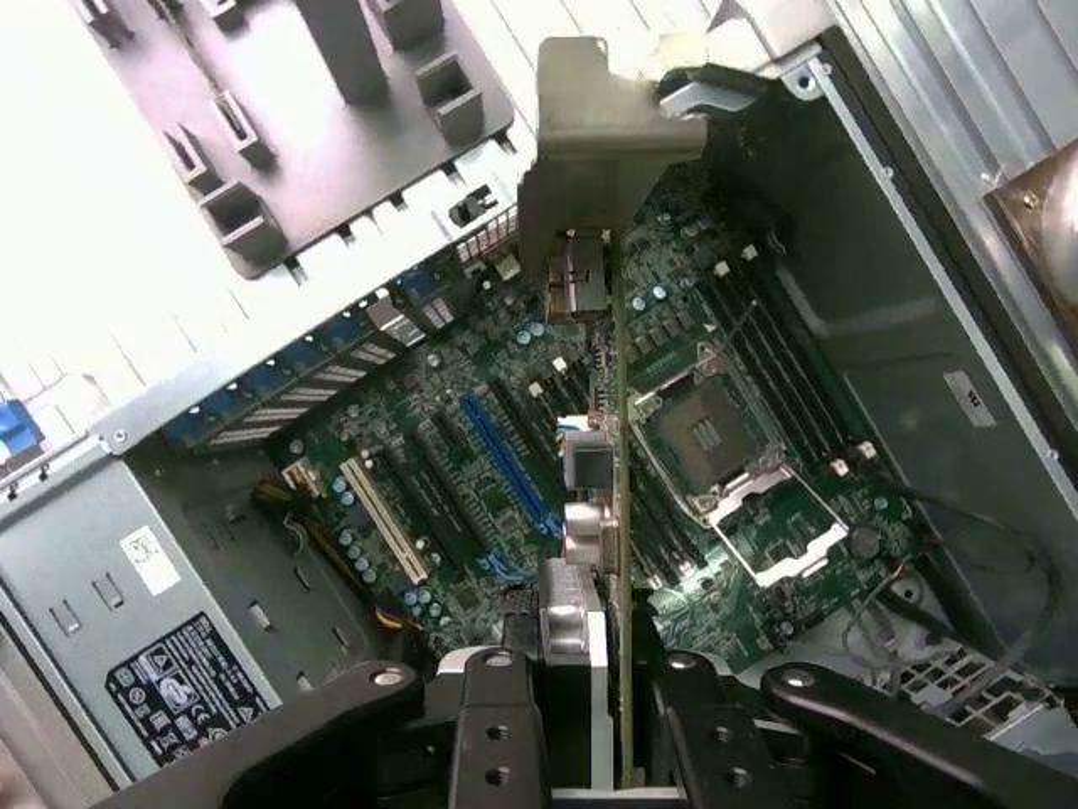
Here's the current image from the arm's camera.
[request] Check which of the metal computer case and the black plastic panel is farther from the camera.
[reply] the black plastic panel
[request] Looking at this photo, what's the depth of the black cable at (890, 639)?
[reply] 44.1cm
